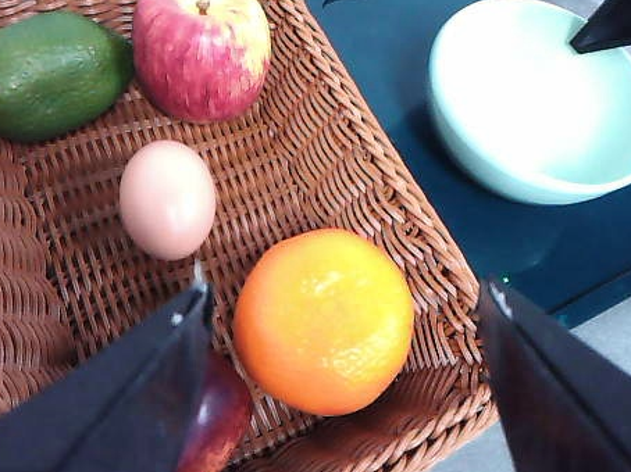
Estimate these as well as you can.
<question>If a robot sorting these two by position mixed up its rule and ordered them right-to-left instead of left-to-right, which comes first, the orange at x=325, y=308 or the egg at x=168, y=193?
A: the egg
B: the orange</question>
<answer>B</answer>
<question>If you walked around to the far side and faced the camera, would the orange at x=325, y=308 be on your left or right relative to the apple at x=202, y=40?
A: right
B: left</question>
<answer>B</answer>
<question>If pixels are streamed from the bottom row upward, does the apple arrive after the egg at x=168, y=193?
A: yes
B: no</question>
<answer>A</answer>
